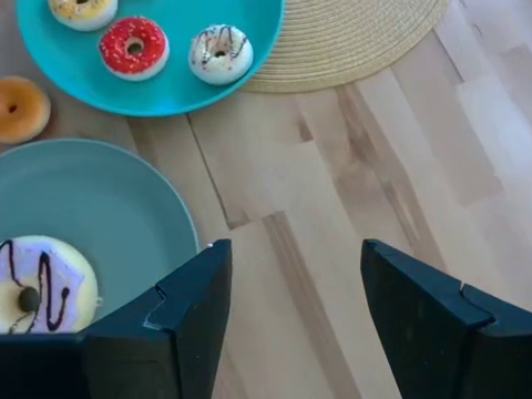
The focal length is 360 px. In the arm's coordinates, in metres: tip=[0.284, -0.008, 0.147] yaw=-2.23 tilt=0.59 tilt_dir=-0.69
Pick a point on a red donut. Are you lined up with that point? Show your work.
Red donut: pixel (134, 50)
Spot straight below the gripper: (279, 274)
Offset right in the image ≈ -0.111 m
Offset up in the image ≈ 0.168 m
Image right, in the arm's axes = (cos(yaw), sin(yaw)) = (cos(-2.23), sin(-2.23)) = (-0.612, -0.790)
Image up, in the arm's axes = (-sin(yaw), cos(yaw)) = (0.790, -0.612)
Move = offset right × image right + offset up × image up = -0.111 × (-0.612, -0.790) + 0.168 × (0.790, -0.612) = (0.201, -0.015) m
New position = tip + move = (0.284, -0.008) + (0.201, -0.015) = (0.485, -0.023) m
Length of the move = √(0.201² + (-0.015)²) = 0.202 m
Lined up (within 0.02 m)? 0.202 ≥ 0.02, so no
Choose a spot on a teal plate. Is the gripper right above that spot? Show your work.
Teal plate: pixel (70, 190)
Spot straight below the gripper: (279, 274)
Offset right in the image ≈ -0.153 m
Offset up in the image ≈ 0.060 m
Image right, in the arm's axes = (cos(yaw), sin(yaw)) = (cos(-2.23), sin(-2.23)) = (-0.612, -0.790)
Image up, in the arm's axes = (-sin(yaw), cos(yaw)) = (0.790, -0.612)
Move = offset right × image right + offset up × image up = -0.153 × (-0.612, -0.790) + 0.060 × (0.790, -0.612) = (0.141, 0.084) m
New position = tip + move = (0.284, -0.008) + (0.141, 0.084) = (0.425, 0.076) m
Length of the move = √(0.141² + 0.084²) = 0.164 m
Lined up (within 0.02 m)? 0.164 ≥ 0.02, so no
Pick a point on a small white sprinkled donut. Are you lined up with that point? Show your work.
Small white sprinkled donut: pixel (221, 57)
Spot straight below the gripper: (279, 274)
Offset right in the image ≈ -0.043 m
Offset up in the image ≈ 0.157 m
Image right, in the arm's axes = (cos(yaw), sin(yaw)) = (cos(-2.23), sin(-2.23)) = (-0.612, -0.790)
Image up, in the arm's axes = (-sin(yaw), cos(yaw)) = (0.790, -0.612)
Move = offset right × image right + offset up × image up = -0.043 × (-0.612, -0.790) + 0.157 × (0.790, -0.612) = (0.150, -0.062) m
New position = tip + move = (0.284, -0.008) + (0.150, -0.062) = (0.434, -0.070) m
Length of the move = √(0.150² + (-0.062)²) = 0.162 m
Lined up (within 0.02 m)? 0.162 ≥ 0.02, so no
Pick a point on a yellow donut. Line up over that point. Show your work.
Yellow donut: pixel (78, 18)
Spot straight below the gripper: (279, 274)
Offset right in the image ≈ -0.153 m
Offset up in the image ≈ 0.189 m
Image right, in the arm's axes = (cos(yaw), sin(yaw)) = (cos(-2.23), sin(-2.23)) = (-0.612, -0.790)
Image up, in the arm's axes = (-sin(yaw), cos(yaw)) = (0.790, -0.612)
Move = offset right × image right + offset up × image up = -0.153 × (-0.612, -0.790) + 0.189 × (0.790, -0.612) = (0.243, 0.005) m
New position = tip + move = (0.284, -0.008) + (0.243, 0.005) = (0.527, -0.003) m
Length of the move = √(0.243² + 0.005²) = 0.243 m
Already lined up (within 0.02 m)? 0.243 ≥ 0.02, so no
